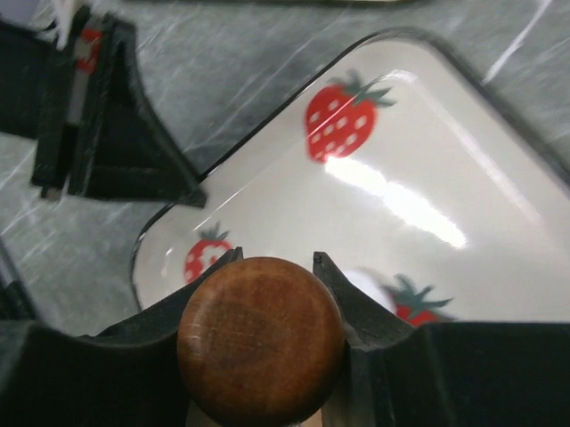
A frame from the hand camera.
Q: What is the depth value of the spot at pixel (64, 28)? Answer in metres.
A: about 0.178 m
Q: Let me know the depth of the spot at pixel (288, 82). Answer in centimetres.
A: about 27.6 cm
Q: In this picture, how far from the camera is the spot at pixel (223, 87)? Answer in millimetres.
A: about 305 mm
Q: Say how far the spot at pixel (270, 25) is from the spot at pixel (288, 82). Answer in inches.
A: about 2.1 in
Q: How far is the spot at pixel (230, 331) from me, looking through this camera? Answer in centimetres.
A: about 7.1 cm
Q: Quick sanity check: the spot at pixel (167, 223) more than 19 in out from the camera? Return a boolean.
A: false
